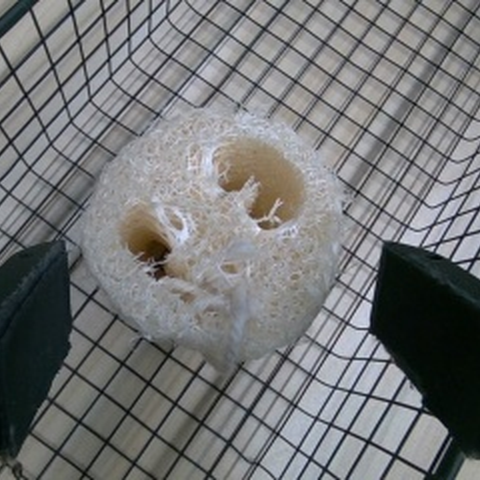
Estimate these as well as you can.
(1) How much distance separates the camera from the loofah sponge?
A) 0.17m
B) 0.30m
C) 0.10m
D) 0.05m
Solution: C
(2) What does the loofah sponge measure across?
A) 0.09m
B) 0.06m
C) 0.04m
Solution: B
